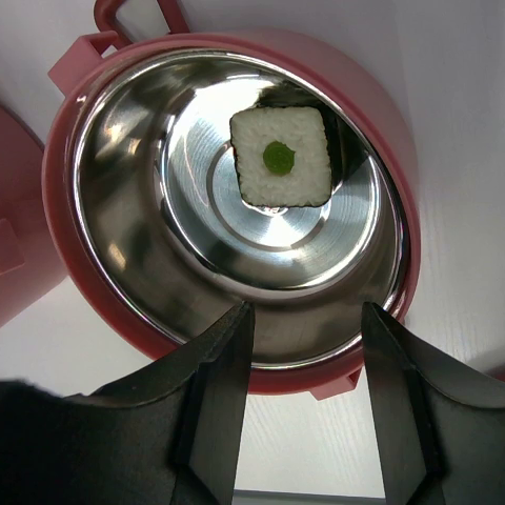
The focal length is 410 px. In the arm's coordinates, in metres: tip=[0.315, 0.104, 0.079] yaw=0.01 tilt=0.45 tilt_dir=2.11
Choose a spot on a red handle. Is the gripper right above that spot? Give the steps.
Red handle: at (107, 21)
Where the gripper would land: (339, 234)
Offset right in the image ≈ -0.104 m
Offset up in the image ≈ 0.095 m
Image right, in the arm's axes = (cos(yaw), sin(yaw)) = (cos(0.01), sin(0.01)) = (1.000, 0.010)
Image up, in the arm's axes = (-sin(yaw), cos(yaw)) = (-0.010, 1.000)
Move = offset right × image right + offset up × image up = -0.104 × (1.000, 0.010) + 0.095 × (-0.010, 1.000) = (-0.105, 0.094) m
New position = tip + move = (0.315, 0.104) + (-0.105, 0.094) = (0.210, 0.198) m
Distance to move = √((-0.105)² + 0.094²) = 0.141 m
Lined up (within 0.02 m)? 0.141 ≥ 0.02, so no
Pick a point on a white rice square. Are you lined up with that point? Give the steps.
White rice square: at (297, 126)
Where the gripper would land: (339, 234)
Offset right in the image ≈ -0.013 m
Offset up in the image ≈ 0.056 m
Image right, in the arm's axes = (cos(yaw), sin(yaw)) = (cos(0.01), sin(0.01)) = (1.000, 0.010)
Image up, in the arm's axes = (-sin(yaw), cos(yaw)) = (-0.010, 1.000)
Move = offset right × image right + offset up × image up = -0.013 × (1.000, 0.010) + 0.056 × (-0.010, 1.000) = (-0.014, 0.056) m
New position = tip + move = (0.315, 0.104) + (-0.014, 0.056) = (0.301, 0.160) m
Distance to move = √((-0.014)² + 0.056²) = 0.058 m
Lined up (within 0.02 m)? 0.058 ≥ 0.02, so no
